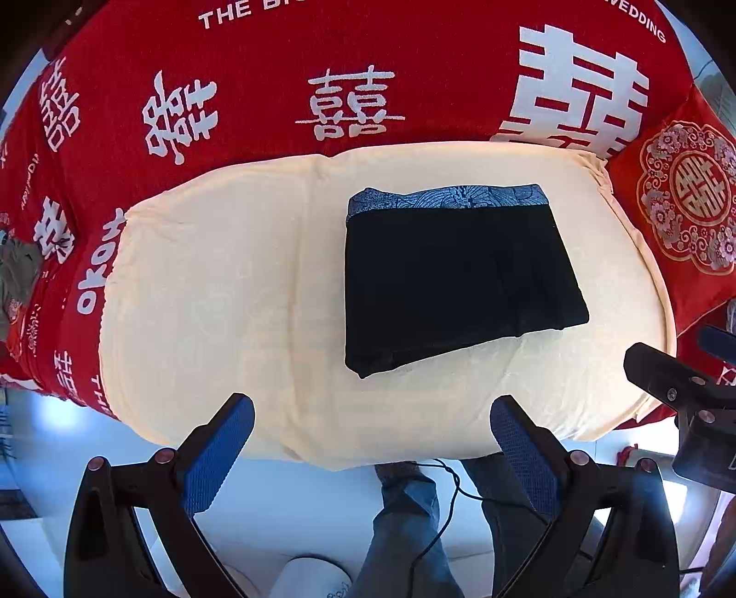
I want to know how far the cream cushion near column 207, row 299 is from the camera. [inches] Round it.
16
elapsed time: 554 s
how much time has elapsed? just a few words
554 s
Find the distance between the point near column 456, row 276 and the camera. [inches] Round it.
12
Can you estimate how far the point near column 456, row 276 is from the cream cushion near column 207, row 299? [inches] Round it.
15
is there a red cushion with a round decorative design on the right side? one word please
yes
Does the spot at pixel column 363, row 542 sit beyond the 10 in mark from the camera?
yes
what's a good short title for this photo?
folded garment on a sofa
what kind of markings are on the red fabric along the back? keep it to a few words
white chinese characters and english lettering
